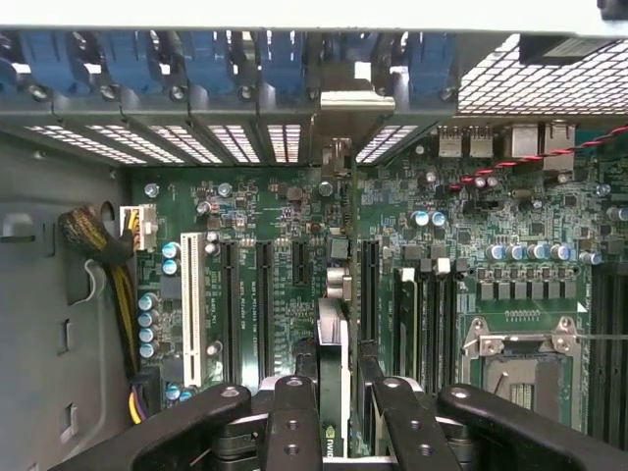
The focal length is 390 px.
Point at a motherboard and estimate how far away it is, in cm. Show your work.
Pixel: (478, 264)
Opposite edges: (138, 278), (595, 285)
Size in pixels = sqrt((595 - 138)^2 + (285 - 278)^2) = 457 px
Physical size ≈ 27.8 cm
Distance from the camera = focal length * physical size / size in pixels = 390 * 27.8 / 457 = 23.7 cm
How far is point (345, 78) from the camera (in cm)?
11.4
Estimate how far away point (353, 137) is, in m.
0.149
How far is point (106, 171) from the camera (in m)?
0.202
